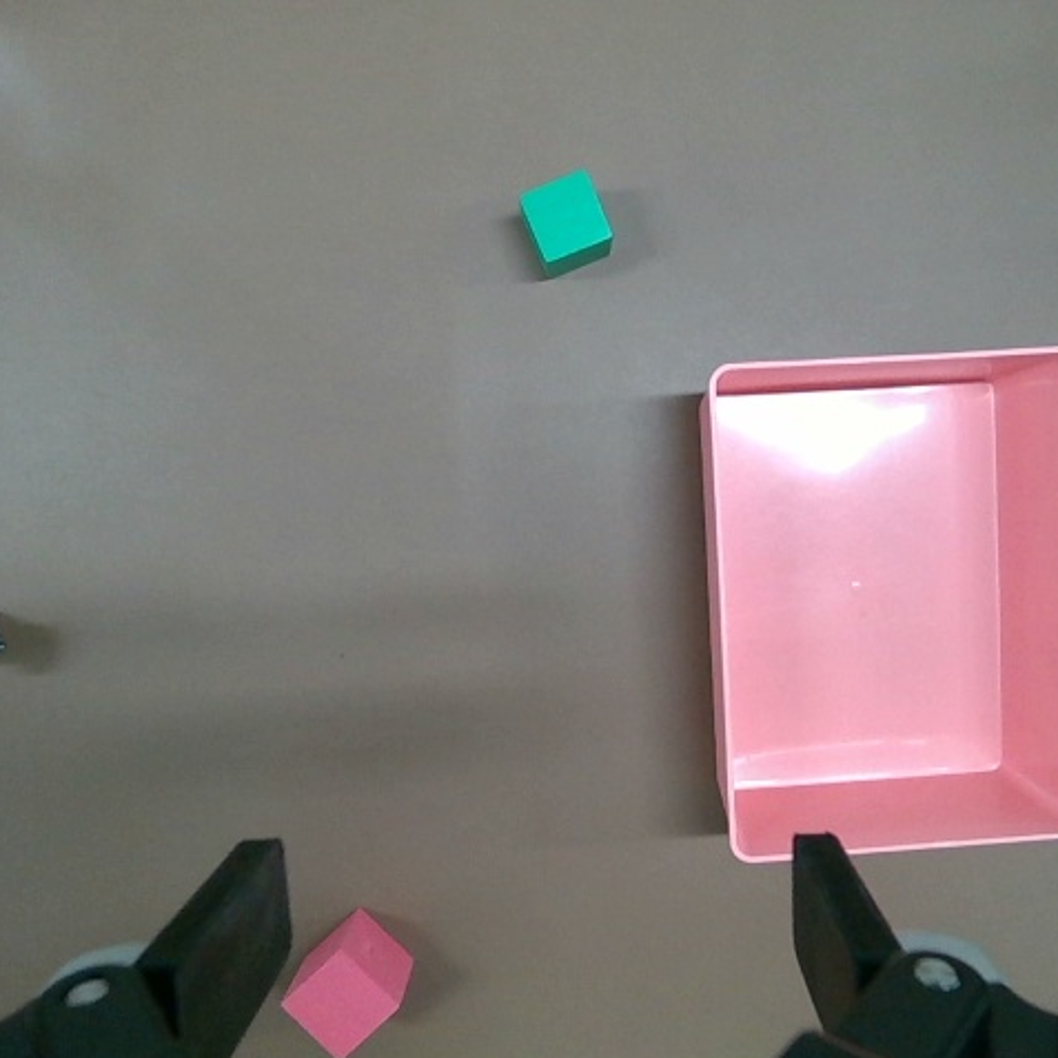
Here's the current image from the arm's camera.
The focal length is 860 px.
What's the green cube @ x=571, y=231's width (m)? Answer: Around 0.050 metres across.
